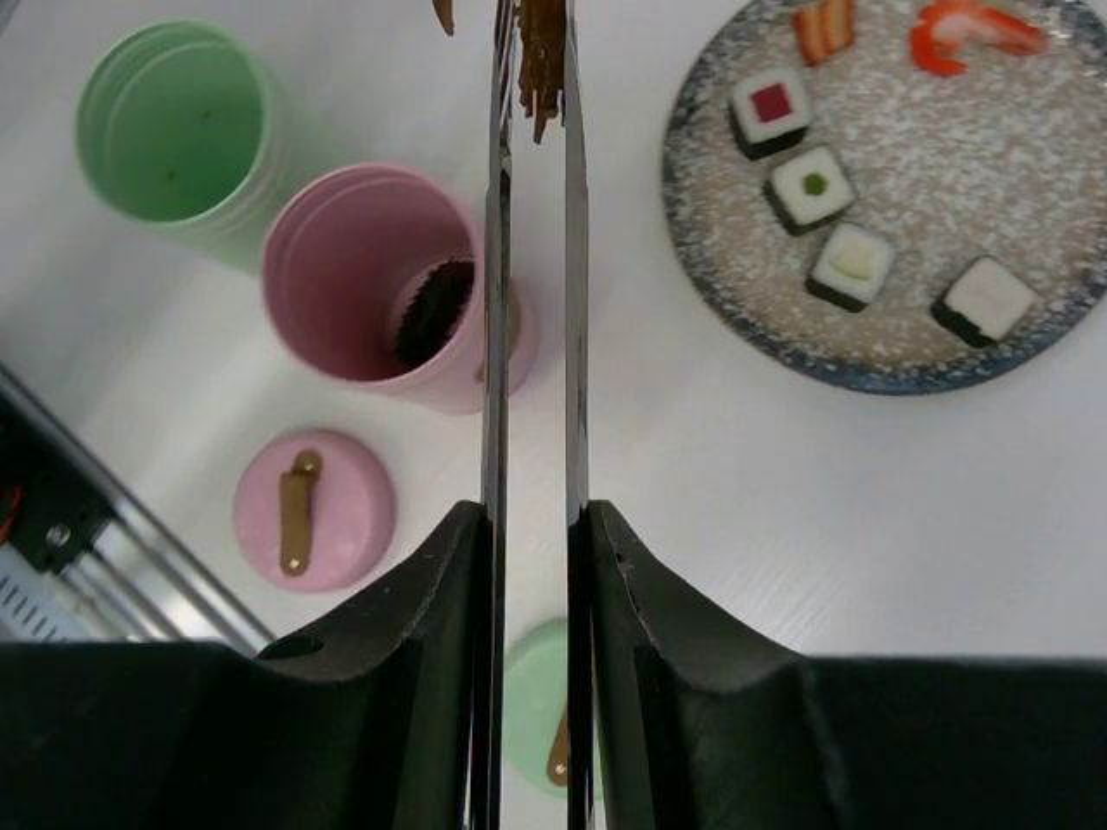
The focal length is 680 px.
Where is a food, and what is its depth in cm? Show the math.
Location: (981, 306)
Edge pixels: (956, 280), (1009, 329)
Span in pixels = √((1009 - 956)² + (329 - 280)²) = 72 px
True span ≈ 4.0 cm
Depth = focal length · true span / span in pixels = 680 · 4.0 / 72 = 37.8 cm
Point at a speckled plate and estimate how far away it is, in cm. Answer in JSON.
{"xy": [981, 163], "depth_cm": 40.5}
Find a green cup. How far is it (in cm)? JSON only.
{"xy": [198, 147], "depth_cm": 39.3}
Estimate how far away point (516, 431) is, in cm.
44.5
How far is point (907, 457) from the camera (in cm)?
40.7
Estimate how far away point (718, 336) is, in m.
0.43
